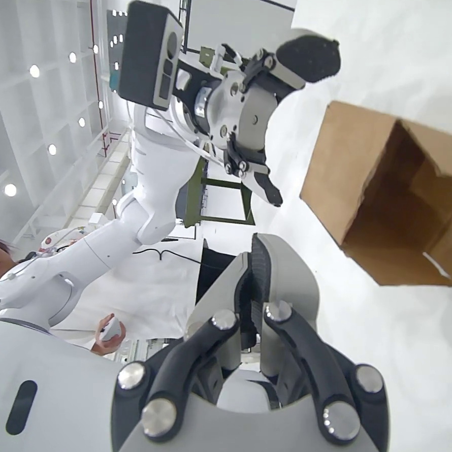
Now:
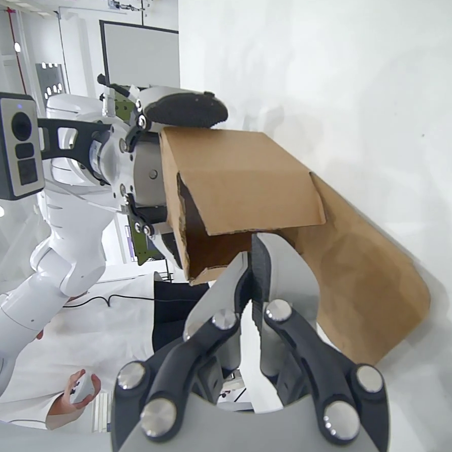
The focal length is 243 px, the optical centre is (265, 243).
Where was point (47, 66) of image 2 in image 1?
[117, 14]
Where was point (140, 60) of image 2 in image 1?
[222, 26]
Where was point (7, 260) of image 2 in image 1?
[52, 197]
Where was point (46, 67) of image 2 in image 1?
[116, 14]
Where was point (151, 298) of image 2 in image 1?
[198, 262]
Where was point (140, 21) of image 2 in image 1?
out of view
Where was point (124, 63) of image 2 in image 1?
[205, 26]
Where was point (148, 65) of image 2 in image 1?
[229, 31]
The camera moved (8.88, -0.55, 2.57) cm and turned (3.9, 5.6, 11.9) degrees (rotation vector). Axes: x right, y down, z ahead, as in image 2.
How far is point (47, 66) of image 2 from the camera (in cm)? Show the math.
Same point in image 1: (117, 14)
Lens distortion: too large to triangulate
Depth: about 432.5 cm
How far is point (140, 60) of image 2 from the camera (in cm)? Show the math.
Same point in image 1: (222, 26)
Lens distortion: too large to triangulate
Depth: about 117.1 cm
